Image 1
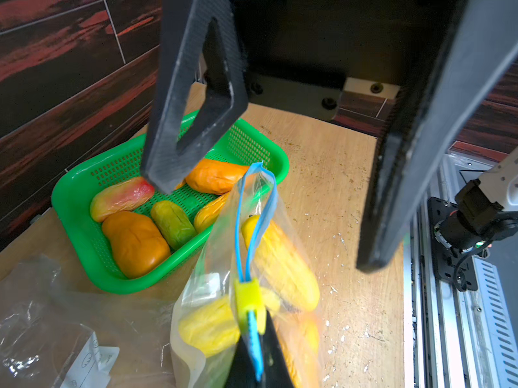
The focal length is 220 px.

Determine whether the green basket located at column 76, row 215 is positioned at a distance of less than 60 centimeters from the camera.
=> Yes
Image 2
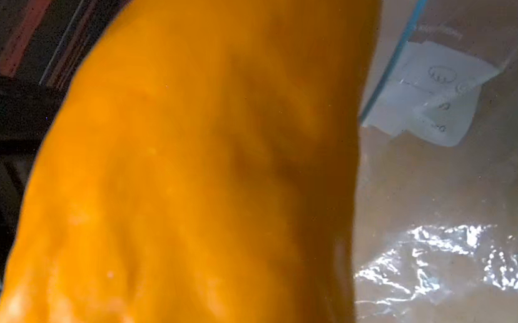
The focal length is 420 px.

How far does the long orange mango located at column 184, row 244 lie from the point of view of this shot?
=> 5.3 centimeters
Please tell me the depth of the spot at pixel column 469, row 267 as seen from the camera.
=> 25.3 centimeters
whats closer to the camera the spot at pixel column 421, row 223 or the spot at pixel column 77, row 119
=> The spot at pixel column 77, row 119
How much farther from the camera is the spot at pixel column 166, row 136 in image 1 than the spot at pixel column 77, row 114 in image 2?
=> 2.1 centimeters
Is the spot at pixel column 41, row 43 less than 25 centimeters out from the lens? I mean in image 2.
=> No
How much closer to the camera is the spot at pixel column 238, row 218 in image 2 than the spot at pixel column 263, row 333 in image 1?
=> 2.3 centimeters
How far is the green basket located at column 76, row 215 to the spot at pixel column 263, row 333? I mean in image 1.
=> 38.7 centimeters
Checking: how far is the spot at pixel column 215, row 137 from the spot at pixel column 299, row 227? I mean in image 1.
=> 38.6 centimeters
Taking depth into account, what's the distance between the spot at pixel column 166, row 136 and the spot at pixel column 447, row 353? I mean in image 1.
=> 50.4 centimeters
